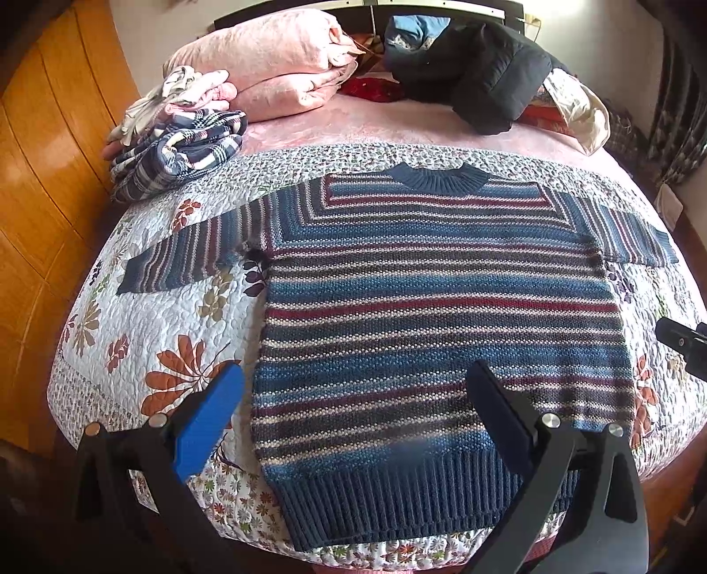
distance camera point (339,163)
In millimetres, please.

516 mm.

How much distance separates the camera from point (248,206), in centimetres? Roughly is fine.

46 cm.

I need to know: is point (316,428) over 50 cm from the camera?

No.

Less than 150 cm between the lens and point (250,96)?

Yes.

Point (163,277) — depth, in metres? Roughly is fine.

0.40 m.

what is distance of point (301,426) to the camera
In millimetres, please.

254 mm.

